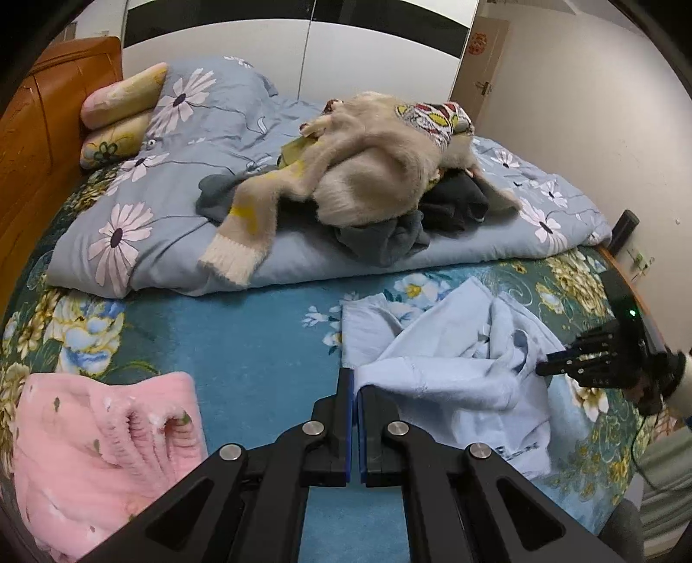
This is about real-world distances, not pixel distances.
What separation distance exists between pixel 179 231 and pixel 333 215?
22.3 cm

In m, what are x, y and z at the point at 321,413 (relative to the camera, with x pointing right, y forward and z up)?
(-0.009, 0.089, -0.040)

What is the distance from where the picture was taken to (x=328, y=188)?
1.059 ft

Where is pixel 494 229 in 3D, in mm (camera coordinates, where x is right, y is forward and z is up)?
(308, 484, 152)

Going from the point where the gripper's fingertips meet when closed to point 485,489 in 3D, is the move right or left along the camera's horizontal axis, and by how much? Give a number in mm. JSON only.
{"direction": "right", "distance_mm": 35}

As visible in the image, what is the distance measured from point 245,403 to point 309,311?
0.149 meters

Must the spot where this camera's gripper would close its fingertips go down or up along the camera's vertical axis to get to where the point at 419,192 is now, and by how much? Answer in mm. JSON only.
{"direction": "up", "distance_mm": 161}

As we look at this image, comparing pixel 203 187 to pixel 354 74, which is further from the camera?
pixel 354 74

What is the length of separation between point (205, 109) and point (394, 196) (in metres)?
0.618

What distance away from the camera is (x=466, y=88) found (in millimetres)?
2215

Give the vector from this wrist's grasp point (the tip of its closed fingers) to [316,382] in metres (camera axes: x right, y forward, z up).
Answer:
(-0.036, 0.161, -0.056)

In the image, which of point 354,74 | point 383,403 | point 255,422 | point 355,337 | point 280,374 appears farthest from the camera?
point 354,74

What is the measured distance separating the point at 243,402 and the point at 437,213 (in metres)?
0.385

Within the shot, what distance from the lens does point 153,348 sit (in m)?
0.267

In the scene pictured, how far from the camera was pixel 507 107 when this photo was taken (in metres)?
1.881

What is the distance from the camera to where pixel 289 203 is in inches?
14.24

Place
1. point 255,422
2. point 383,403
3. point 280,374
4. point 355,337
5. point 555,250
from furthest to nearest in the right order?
point 555,250, point 355,337, point 280,374, point 255,422, point 383,403

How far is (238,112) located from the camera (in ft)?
1.764

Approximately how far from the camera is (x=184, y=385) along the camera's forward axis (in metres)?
0.208

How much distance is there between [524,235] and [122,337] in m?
0.792

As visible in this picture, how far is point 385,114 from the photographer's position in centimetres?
31.9

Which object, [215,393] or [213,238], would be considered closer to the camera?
[215,393]

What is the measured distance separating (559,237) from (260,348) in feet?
2.589

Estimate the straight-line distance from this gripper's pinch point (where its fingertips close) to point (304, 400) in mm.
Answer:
168

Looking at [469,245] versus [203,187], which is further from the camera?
[469,245]

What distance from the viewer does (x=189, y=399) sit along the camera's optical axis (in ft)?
0.662

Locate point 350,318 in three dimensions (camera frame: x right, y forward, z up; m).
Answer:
(0.003, 0.350, -0.022)
